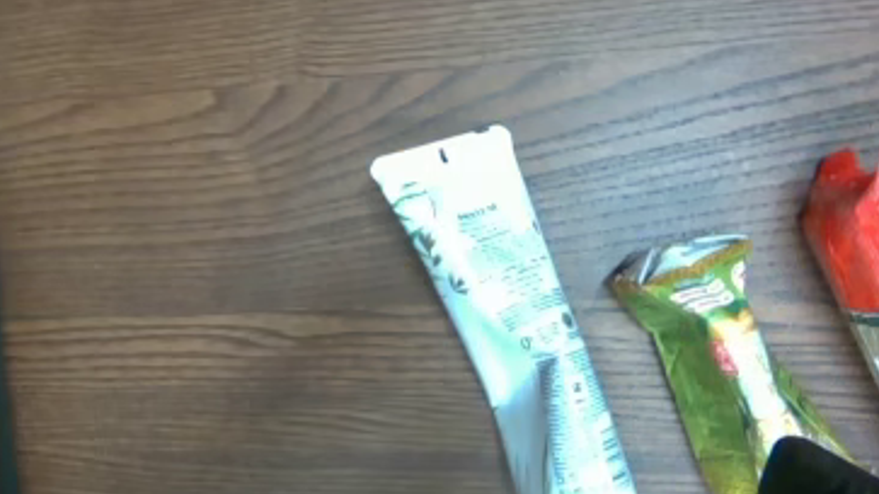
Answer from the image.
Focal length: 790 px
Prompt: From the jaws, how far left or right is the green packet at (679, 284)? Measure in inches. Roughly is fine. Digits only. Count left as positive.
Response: -6

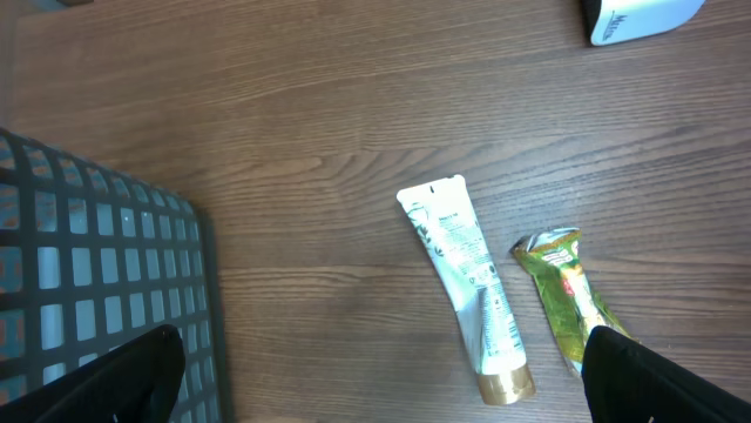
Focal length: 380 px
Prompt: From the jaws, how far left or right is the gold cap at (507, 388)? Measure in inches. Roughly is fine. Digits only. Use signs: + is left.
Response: -4

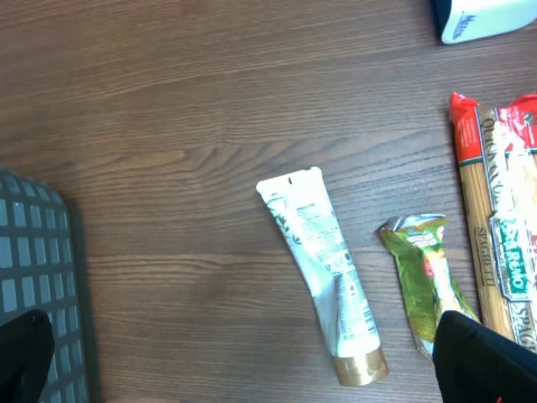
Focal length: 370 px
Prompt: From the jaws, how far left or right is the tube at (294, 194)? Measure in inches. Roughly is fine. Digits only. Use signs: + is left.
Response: -2

